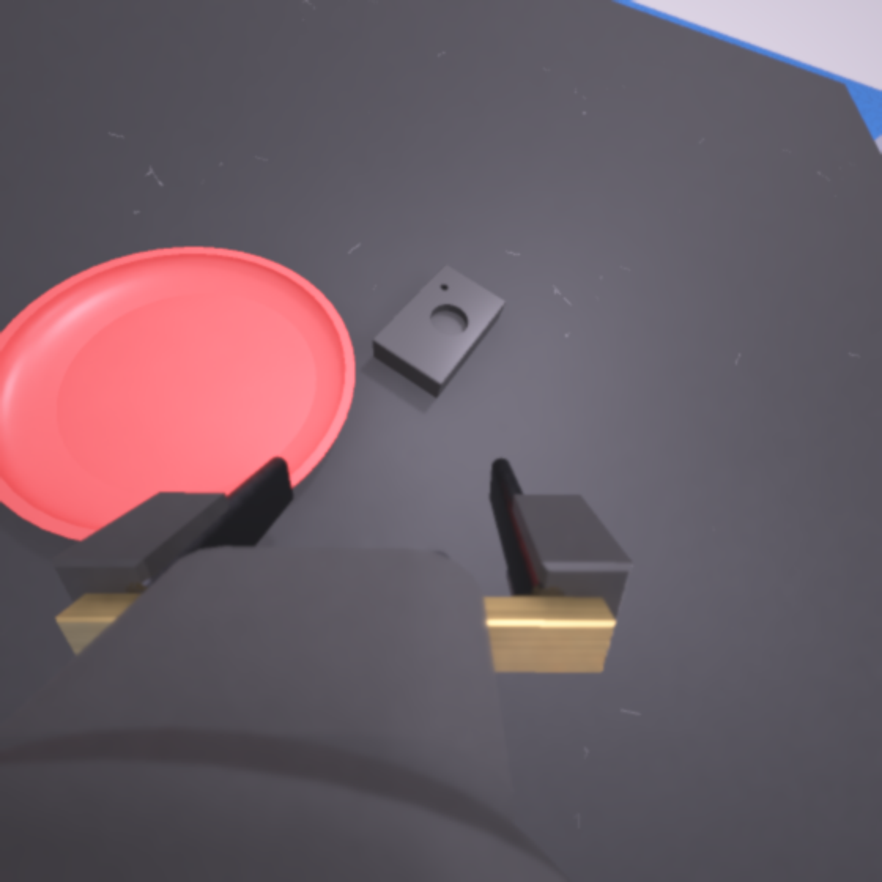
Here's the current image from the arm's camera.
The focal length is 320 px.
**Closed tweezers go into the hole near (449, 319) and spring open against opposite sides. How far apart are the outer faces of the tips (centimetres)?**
2.0

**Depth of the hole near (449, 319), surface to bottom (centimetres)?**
0.5

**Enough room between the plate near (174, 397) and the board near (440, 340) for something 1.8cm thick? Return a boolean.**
false

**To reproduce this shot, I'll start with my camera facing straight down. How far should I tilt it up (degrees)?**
22

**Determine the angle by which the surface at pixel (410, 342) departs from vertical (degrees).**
90

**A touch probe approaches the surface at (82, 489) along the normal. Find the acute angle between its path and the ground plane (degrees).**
70

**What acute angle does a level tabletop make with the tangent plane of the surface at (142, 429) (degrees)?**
0

